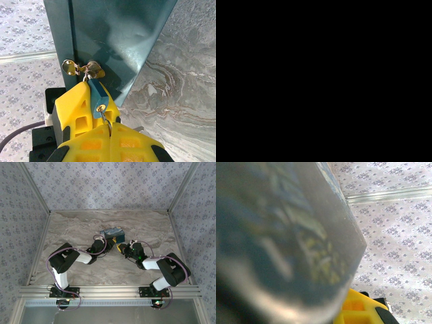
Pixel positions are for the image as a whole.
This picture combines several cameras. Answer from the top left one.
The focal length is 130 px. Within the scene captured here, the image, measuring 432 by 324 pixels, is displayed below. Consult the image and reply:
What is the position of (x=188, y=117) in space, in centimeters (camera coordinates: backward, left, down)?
(-14.1, -8.6, 3.9)

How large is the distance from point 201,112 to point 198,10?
0.299ft

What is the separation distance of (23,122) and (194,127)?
29.87 inches

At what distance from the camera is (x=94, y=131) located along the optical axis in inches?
3.10

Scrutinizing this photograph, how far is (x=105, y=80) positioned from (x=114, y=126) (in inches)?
2.36

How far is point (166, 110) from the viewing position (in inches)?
6.87

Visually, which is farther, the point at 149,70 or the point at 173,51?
the point at 149,70

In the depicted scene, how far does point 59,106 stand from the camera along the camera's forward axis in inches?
4.50

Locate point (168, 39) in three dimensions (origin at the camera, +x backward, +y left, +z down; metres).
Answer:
(-0.147, -0.067, -0.047)

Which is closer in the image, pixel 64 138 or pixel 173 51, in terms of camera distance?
pixel 64 138

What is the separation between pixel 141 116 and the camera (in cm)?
24.4

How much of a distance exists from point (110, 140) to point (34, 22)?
24.28 inches

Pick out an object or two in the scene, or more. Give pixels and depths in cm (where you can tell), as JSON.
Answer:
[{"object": "key", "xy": [104, 117], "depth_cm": 10.2}, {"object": "dark teal box", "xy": [111, 33]}, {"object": "brass keyhole", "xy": [100, 108], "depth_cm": 10.6}, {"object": "brass hasp", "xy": [83, 68], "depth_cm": 12.0}, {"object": "small blue padlock", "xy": [97, 95], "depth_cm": 10.3}]

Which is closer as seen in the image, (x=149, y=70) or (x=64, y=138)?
(x=64, y=138)

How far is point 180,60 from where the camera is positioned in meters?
0.14

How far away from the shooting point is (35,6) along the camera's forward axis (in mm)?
464

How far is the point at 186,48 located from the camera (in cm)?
12.8

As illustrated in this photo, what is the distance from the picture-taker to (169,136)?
17.9 centimetres
